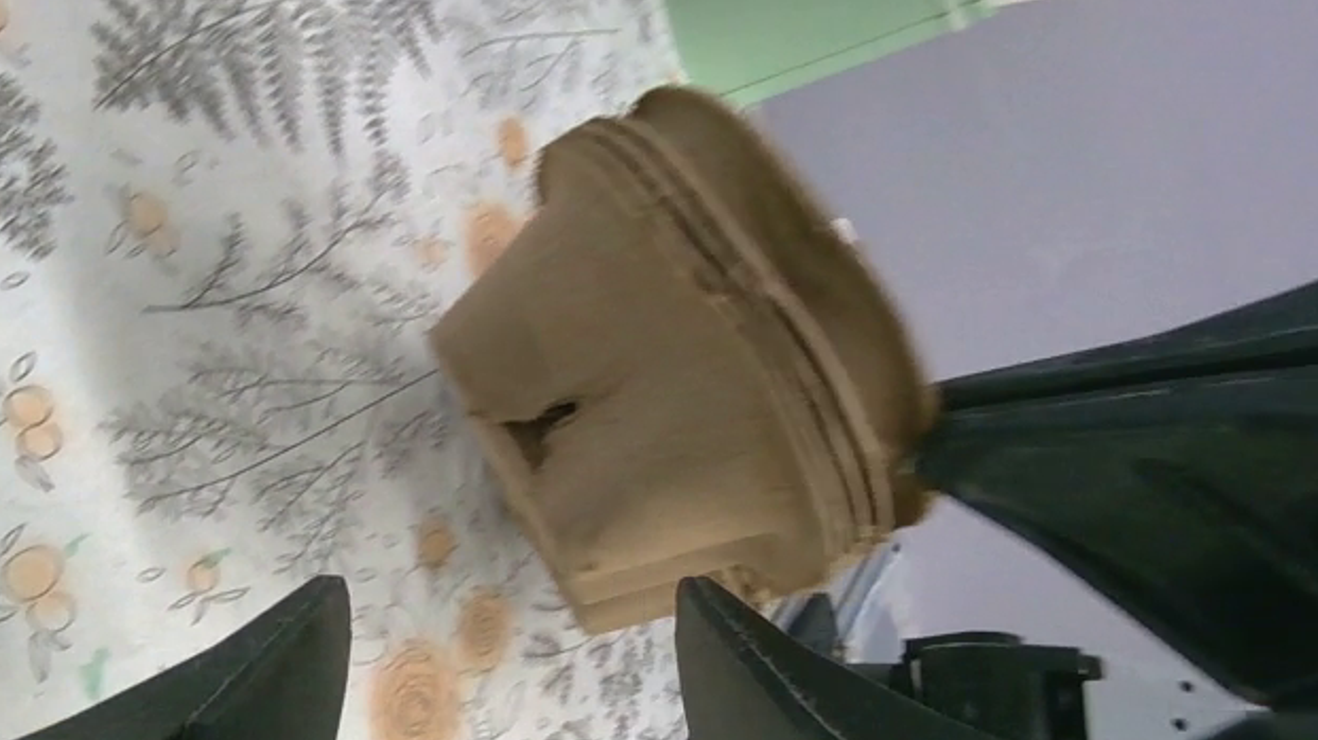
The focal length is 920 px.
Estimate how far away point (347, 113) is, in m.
0.298
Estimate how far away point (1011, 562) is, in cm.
74.5
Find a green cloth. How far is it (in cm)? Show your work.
Location: (784, 13)
Edge pixels: (673, 27), (958, 27)
Size in pixels = 958 - 673 = 285 px
Actual size ≈ 15.2 cm
Depth = focal length * actual size / size in pixels = 920 * 15.2 / 285 = 49.1 cm
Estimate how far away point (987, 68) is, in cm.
63.3
